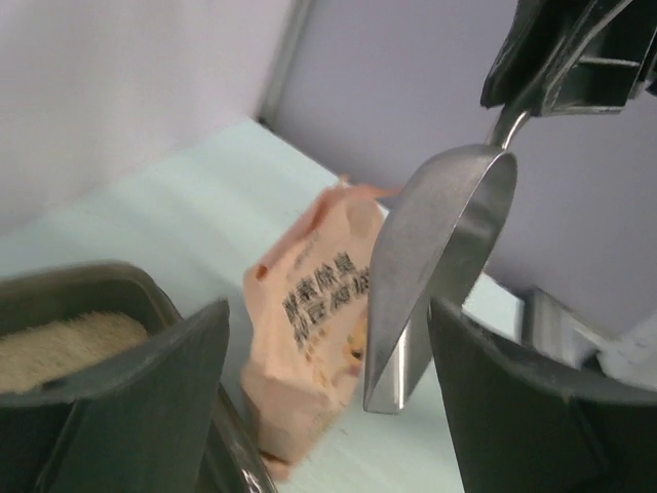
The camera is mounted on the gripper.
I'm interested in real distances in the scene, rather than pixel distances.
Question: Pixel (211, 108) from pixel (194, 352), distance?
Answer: 27.9 in

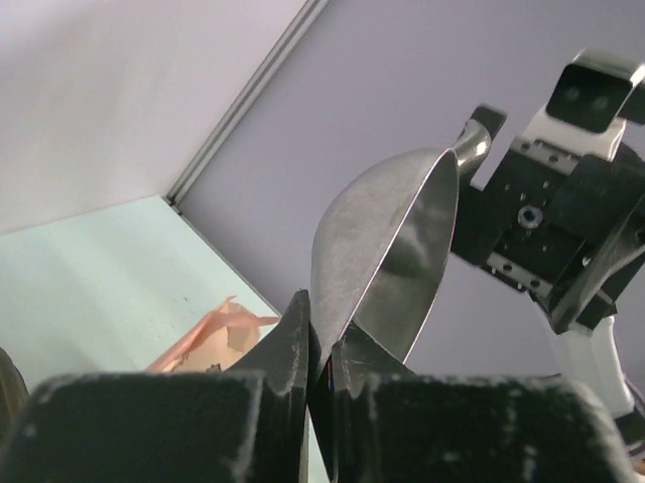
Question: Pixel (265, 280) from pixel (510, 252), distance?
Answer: 29.6 in

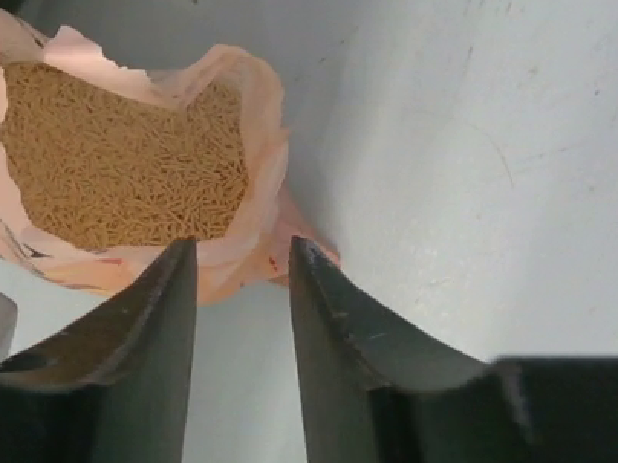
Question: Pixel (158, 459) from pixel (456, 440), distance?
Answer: 2.2 in

